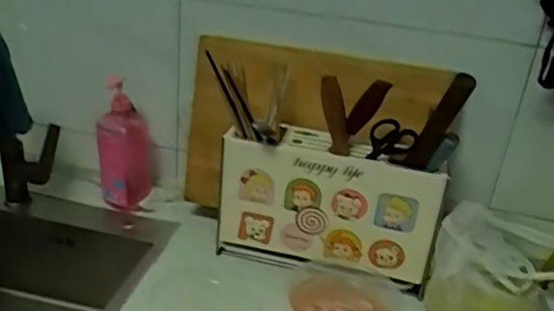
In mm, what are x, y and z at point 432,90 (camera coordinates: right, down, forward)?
(244, -102, 882)

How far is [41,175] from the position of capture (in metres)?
1.062

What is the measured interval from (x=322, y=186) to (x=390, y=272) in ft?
0.621

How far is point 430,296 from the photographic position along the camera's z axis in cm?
87.6

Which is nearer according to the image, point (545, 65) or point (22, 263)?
point (545, 65)

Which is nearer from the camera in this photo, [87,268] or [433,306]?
[433,306]

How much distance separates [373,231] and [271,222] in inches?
6.63

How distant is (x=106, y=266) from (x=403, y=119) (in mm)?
616

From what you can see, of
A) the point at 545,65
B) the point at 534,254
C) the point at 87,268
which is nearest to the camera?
the point at 545,65

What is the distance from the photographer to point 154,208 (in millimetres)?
1106

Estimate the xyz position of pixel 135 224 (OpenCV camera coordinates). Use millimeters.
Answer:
(-264, 129, 1052)

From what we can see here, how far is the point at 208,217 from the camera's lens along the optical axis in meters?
1.066

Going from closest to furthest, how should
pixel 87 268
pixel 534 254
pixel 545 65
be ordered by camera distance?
pixel 545 65 < pixel 534 254 < pixel 87 268

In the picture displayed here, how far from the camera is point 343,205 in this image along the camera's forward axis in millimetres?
885

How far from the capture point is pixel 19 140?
3.322 ft

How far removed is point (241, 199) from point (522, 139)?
1.612 ft

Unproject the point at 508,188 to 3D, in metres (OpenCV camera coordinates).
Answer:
(0.416, 0.060, 1.013)

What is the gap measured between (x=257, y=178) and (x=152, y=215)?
303mm

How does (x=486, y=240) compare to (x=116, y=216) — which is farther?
(x=116, y=216)

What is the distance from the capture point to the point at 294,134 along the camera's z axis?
0.916m

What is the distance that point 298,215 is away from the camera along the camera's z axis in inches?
35.96

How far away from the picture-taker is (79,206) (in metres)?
1.103

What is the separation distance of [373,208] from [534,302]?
28.1 centimetres
